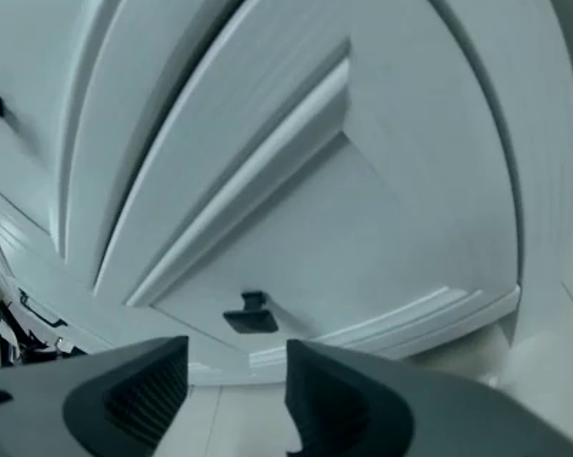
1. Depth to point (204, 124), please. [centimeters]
6.7
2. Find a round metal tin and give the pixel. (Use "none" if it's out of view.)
none
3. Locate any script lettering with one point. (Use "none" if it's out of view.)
none
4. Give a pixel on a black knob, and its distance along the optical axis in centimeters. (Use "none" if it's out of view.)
(248, 313), 13.2 centimetres
